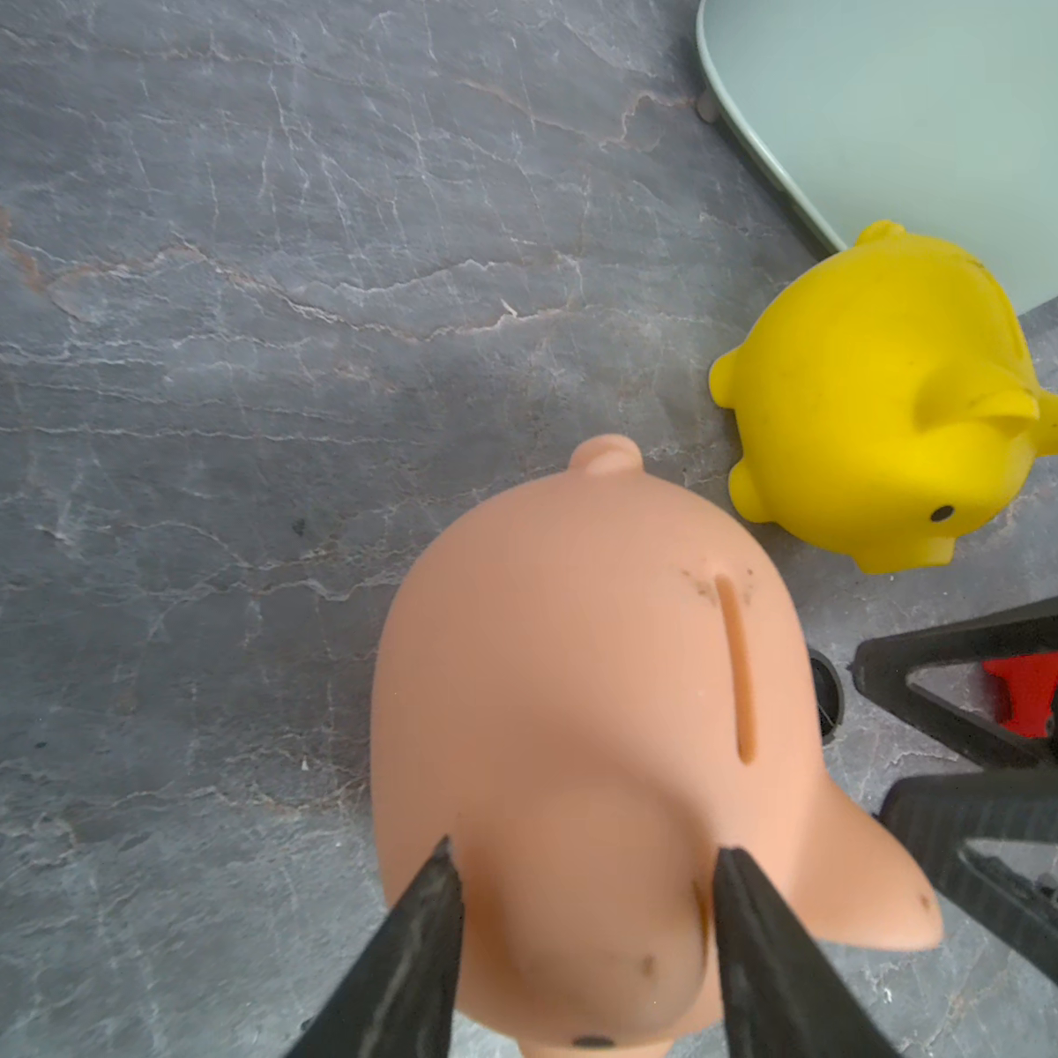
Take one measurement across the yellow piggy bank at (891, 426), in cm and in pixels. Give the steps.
True span ≈ 10.9 cm
Opposite edges: (784, 289), (972, 531)
Span in pixels = √((972 - 784)² + (531 - 289)²) = 306 px
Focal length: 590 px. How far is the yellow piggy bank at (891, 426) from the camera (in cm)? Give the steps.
Distance = focal length · true span / span in pixels = 590 · 10.9 / 306 = 21.0 cm
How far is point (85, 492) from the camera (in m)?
0.148
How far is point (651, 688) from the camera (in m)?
0.098
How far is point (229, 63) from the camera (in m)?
0.190
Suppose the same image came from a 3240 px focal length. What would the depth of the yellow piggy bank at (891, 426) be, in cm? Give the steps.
Distance = focal length · true span / span in pixels = 3240 · 10.9 / 306 = 115.4 cm
